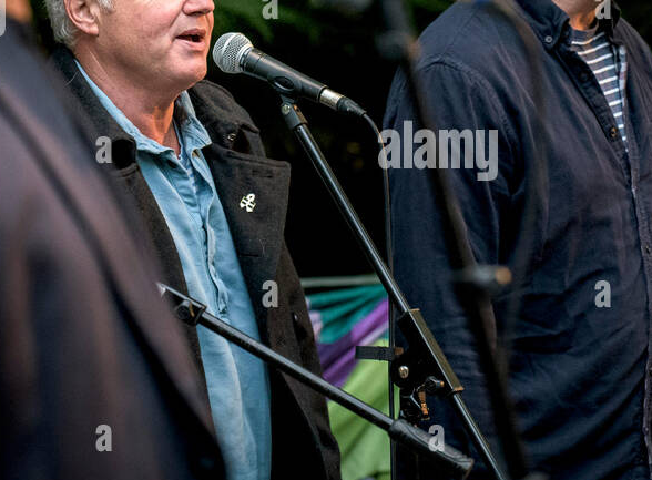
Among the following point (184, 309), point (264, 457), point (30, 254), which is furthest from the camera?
point (264, 457)

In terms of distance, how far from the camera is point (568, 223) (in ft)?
8.90

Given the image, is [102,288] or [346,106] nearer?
[102,288]

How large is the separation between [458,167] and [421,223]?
0.14 metres

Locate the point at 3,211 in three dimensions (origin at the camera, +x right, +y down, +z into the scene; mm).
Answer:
(-242, -22, 1056)

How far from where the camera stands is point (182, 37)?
294 cm

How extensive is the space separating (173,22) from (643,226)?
3.56 feet

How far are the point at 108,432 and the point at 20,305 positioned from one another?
5.1 inches

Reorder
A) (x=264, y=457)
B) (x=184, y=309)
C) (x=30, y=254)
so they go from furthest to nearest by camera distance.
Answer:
(x=264, y=457) → (x=184, y=309) → (x=30, y=254)

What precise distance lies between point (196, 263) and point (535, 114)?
2.46 ft

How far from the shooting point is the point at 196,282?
2.78 meters

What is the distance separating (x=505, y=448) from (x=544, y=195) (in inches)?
52.7

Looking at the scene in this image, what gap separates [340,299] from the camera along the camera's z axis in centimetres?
444

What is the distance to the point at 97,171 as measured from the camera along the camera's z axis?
1.23m

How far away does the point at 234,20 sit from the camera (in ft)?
16.1

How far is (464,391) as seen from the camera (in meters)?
2.62

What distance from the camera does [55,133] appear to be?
1.17 meters

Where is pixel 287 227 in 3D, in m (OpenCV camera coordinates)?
(-0.15, -0.05, 5.62)

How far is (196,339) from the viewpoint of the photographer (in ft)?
9.13

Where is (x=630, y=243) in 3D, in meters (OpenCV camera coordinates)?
(0.63, 0.01, 2.80)

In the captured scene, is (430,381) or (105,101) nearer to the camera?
(430,381)

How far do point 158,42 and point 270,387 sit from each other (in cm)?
76

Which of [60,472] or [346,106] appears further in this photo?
[346,106]
